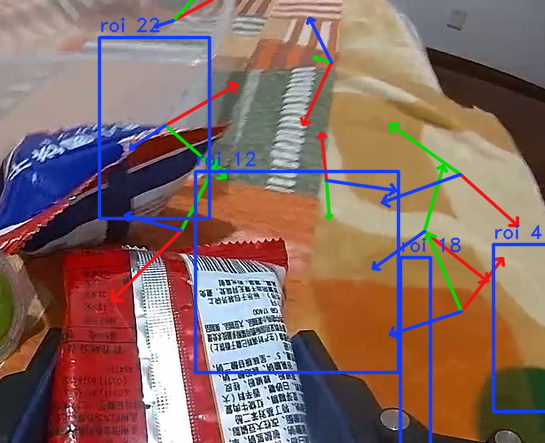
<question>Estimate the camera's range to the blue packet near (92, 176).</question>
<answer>12.0 cm</answer>
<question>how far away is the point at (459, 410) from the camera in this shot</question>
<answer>13.9 cm</answer>
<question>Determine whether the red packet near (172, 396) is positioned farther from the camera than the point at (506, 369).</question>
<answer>no</answer>
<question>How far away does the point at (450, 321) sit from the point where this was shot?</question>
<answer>16.9 cm</answer>
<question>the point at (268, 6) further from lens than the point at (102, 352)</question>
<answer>yes</answer>
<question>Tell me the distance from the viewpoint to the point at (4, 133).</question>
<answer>19.5 cm</answer>
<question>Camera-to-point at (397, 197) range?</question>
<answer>22.5 cm</answer>
